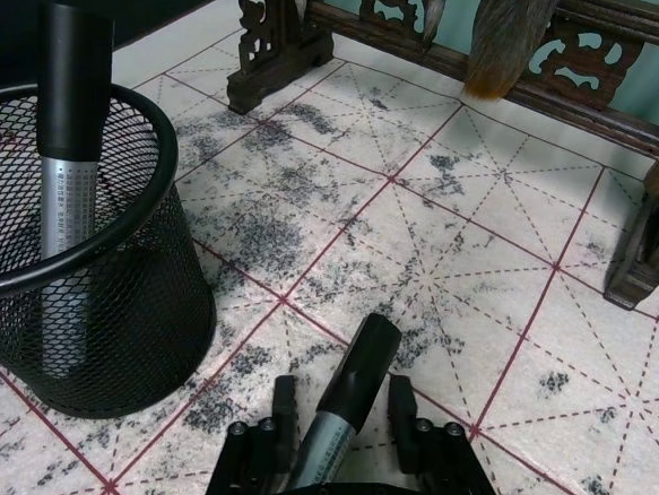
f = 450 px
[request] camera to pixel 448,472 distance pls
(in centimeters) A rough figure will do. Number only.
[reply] 12
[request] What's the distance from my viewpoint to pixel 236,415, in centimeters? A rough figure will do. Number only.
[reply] 18
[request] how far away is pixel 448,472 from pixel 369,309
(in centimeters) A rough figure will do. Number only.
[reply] 9
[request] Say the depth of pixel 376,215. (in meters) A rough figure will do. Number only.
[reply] 0.25
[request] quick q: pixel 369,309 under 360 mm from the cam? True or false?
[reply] true
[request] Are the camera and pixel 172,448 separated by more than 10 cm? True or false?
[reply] true
